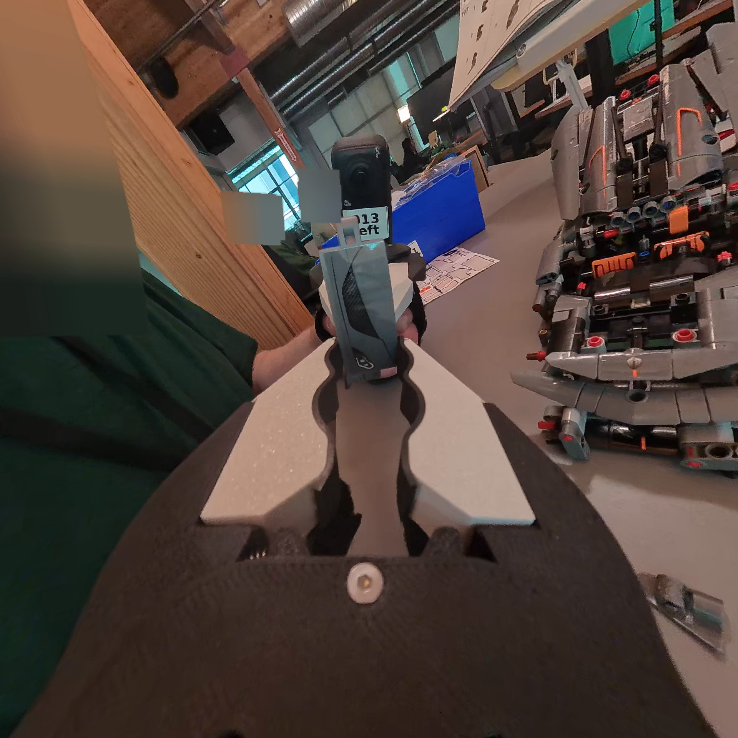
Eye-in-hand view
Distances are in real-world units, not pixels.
The direct distance between point column 348, row 18 and point column 228, row 44 works out to 173 cm.
For point column 348, row 18 versus point column 576, row 359, closer to the camera is point column 576, row 359.
Measured from the camera, point column 718, row 127 is 24 cm away.
The camera's distance to point column 502, row 291 comes out to 33 cm.
Between point column 675, row 169 and point column 228, row 44, the greater distance from the camera belongs to point column 228, row 44.
The camera sees point column 141, row 50 at a depth of 349 cm.
